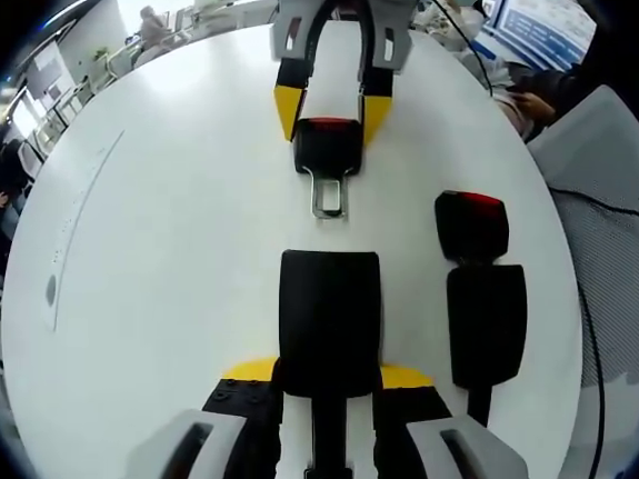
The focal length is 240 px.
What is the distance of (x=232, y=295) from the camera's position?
0.450 feet

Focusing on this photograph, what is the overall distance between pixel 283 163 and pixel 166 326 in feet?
0.487

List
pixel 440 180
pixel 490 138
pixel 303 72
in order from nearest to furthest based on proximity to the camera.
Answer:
1. pixel 303 72
2. pixel 440 180
3. pixel 490 138

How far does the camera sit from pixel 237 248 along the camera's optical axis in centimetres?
15.0

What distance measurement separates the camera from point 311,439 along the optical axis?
3.97 inches

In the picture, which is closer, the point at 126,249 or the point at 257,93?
the point at 126,249

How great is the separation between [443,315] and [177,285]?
178mm

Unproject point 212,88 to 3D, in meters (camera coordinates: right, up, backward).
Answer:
(-0.142, 0.203, -0.244)

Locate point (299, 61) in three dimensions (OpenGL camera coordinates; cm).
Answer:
(-1.5, 13.0, -13.6)

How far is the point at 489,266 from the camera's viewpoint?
0.111 m

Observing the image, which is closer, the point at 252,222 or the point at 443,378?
the point at 443,378

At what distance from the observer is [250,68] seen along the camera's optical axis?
0.861 feet

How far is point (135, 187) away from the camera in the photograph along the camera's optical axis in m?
0.179

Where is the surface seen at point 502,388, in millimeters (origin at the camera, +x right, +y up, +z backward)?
(131, -105, -104)

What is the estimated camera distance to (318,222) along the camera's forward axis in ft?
0.512

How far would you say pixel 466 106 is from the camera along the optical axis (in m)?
0.225

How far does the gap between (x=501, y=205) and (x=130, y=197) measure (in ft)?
1.038

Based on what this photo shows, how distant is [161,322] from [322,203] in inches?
5.56

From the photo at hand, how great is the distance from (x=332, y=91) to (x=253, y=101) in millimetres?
87

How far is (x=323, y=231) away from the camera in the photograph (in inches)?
6.04

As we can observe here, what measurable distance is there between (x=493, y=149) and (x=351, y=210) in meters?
0.190

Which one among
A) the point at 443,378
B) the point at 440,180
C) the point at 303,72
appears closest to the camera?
the point at 443,378

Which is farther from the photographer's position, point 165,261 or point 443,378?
point 165,261
